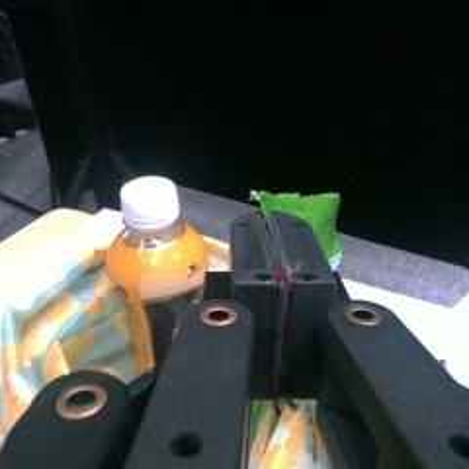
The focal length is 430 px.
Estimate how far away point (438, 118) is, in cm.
98.7
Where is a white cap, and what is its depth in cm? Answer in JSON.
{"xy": [149, 206], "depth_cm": 22.3}
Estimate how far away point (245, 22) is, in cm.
110.1
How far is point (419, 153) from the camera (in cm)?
105.1
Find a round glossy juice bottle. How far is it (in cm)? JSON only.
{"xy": [159, 256], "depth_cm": 23.2}
